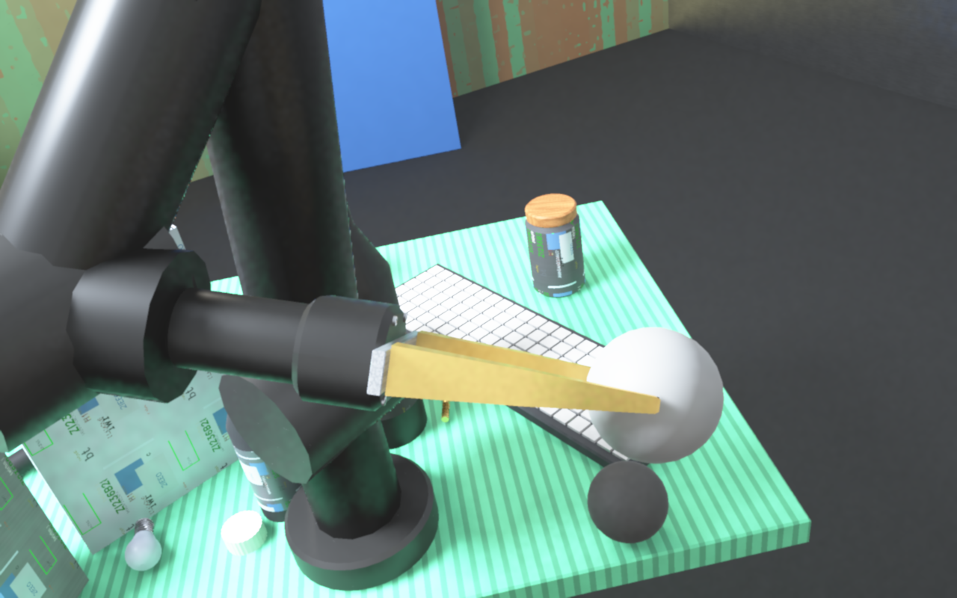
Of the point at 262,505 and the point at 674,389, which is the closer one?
the point at 674,389

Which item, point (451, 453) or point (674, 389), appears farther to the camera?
point (451, 453)

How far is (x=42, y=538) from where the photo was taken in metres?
0.675

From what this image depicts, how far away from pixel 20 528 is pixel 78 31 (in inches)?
18.09

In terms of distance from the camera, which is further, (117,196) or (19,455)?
(19,455)

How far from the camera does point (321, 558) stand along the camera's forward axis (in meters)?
0.665

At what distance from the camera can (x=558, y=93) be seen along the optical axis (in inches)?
138.71

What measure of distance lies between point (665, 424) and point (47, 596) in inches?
22.89

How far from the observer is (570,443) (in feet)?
2.531

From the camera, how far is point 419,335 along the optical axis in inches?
17.25

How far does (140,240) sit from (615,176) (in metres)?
2.493

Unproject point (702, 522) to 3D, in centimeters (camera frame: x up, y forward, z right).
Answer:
(-19.0, 68.0, 19.0)

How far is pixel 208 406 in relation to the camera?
78.6 centimetres

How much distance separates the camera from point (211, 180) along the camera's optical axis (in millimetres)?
3287

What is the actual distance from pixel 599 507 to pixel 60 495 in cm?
47.1

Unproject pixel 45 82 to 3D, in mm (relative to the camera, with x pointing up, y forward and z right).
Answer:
(103, 383, -207)

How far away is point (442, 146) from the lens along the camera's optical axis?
315.3cm
